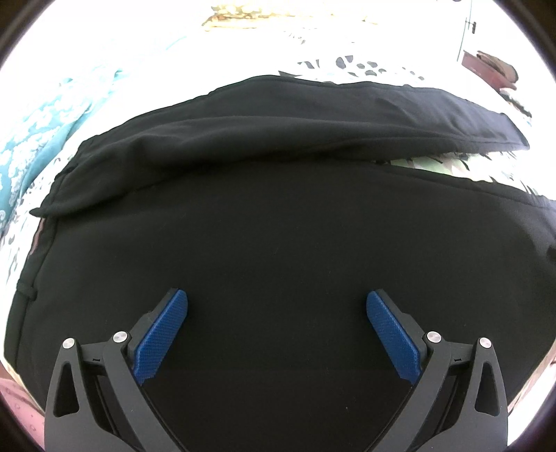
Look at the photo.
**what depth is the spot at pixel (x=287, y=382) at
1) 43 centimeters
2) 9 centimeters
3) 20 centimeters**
2

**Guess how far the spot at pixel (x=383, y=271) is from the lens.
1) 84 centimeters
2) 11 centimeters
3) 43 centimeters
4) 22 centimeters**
2

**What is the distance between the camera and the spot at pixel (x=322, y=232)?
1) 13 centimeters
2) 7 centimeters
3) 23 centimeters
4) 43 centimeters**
1

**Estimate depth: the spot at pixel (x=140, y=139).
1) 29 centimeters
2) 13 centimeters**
2

